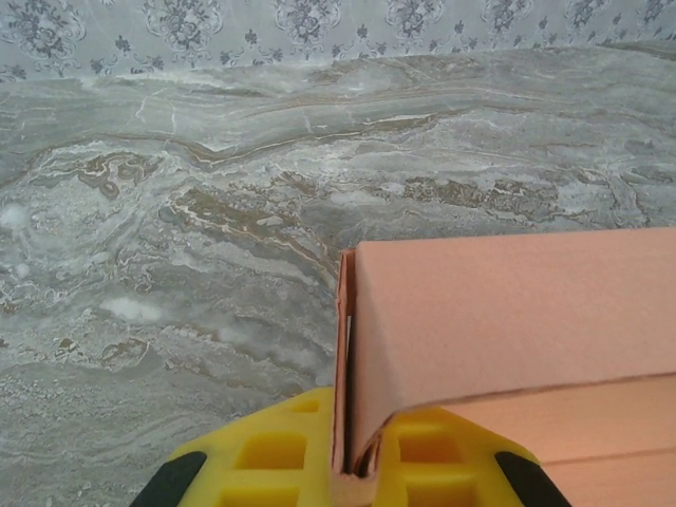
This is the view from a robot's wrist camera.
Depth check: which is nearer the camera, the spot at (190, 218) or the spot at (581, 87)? spot at (190, 218)
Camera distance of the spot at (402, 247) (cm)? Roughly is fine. 7
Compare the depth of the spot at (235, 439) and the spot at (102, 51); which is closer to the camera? spot at (235, 439)
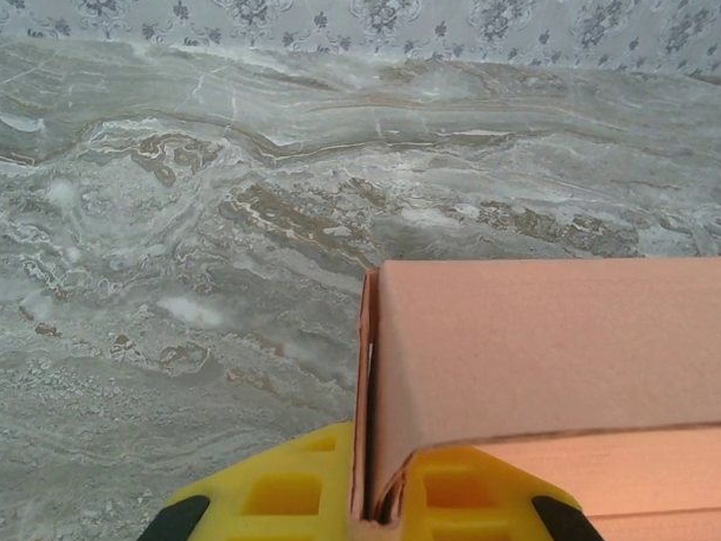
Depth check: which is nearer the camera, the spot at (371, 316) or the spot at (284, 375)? spot at (371, 316)
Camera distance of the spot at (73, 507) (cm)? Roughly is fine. 18
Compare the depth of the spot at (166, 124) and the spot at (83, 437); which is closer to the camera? spot at (83, 437)
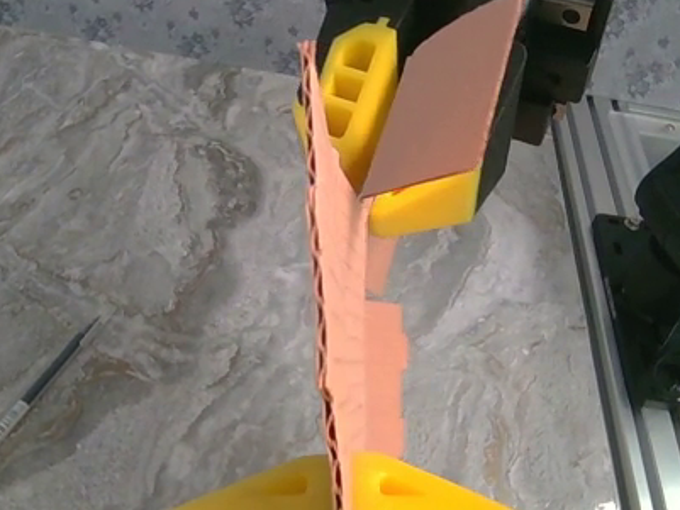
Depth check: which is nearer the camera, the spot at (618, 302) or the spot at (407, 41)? spot at (407, 41)
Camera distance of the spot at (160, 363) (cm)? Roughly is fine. 47
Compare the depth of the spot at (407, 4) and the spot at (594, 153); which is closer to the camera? spot at (407, 4)
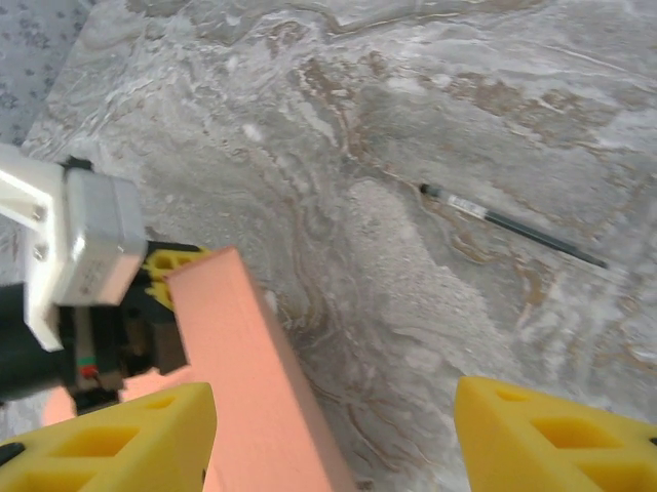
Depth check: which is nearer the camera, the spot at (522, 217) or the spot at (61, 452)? spot at (61, 452)
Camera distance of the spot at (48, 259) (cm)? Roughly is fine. 14
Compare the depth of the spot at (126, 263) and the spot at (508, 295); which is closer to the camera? spot at (126, 263)
